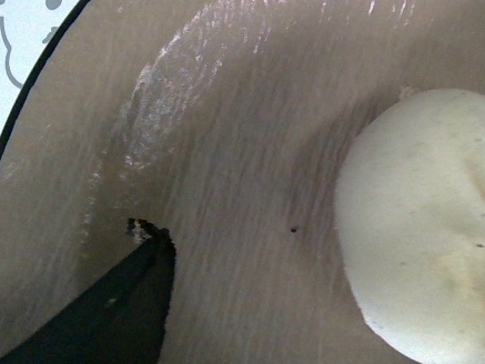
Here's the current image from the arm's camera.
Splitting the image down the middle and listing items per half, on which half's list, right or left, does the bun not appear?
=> left
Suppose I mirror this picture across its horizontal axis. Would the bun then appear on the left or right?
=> right
